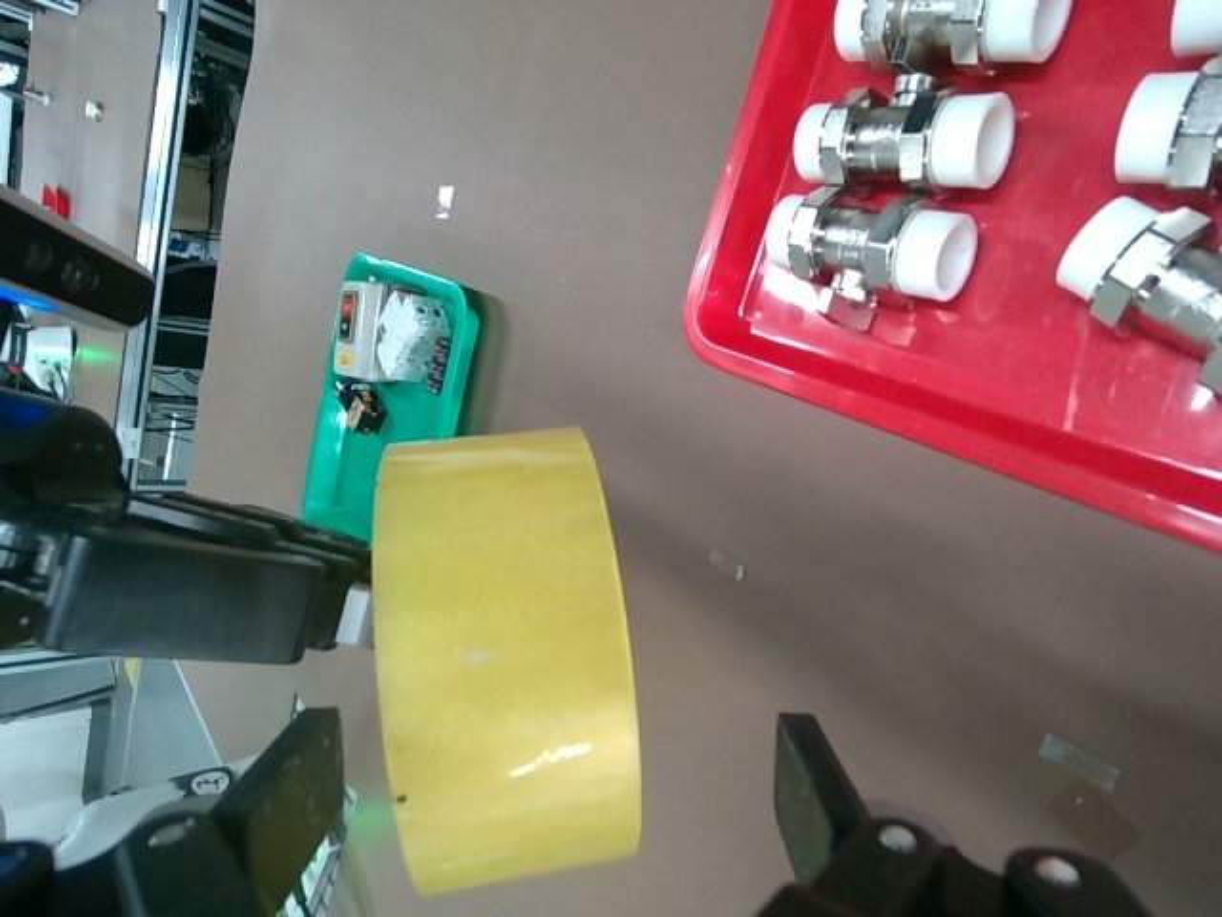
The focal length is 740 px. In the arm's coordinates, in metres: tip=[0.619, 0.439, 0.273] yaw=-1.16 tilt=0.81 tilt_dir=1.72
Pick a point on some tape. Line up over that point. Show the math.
Tape: at (506, 652)
Where the gripper would land: (603, 720)
Error right in the picture ≈ -0.015 m
Error up in the picture ≈ 0.015 m
Picture right, in the arm's axes = (cos(yaw), sin(yaw)) = (cos(-1.16), sin(-1.16)) = (0.399, -0.917)
Picture up, in the arm's axes = (-sin(yaw), cos(yaw)) = (0.917, 0.399)
Move = error right * picture right + error up * picture up = -0.015 * (0.399, -0.917) + 0.015 * (0.917, 0.399) = (0.008, 0.020) m
Target = tip + move = (0.619, 0.439) + (0.008, 0.020) = (0.627, 0.459) m
Length of the move = sqrt(0.008^2 + 0.020^2) = 0.022 m
Already lined up (within 0.02 m)? 0.022 >= 0.02, so no
